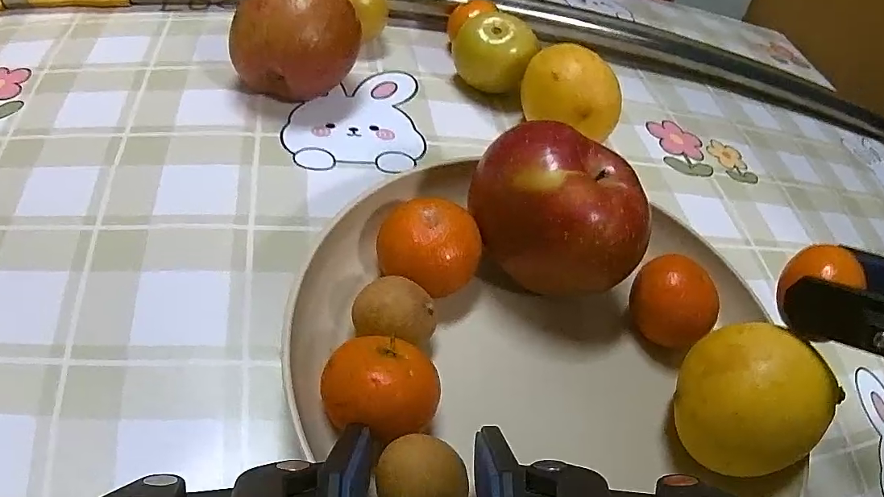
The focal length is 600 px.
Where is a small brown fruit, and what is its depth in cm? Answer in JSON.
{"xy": [392, 305], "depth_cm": 18.7}
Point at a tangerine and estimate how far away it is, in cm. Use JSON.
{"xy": [428, 240], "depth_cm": 20.2}
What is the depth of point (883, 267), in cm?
17.1
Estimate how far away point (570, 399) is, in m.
0.21
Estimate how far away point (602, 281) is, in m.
0.21
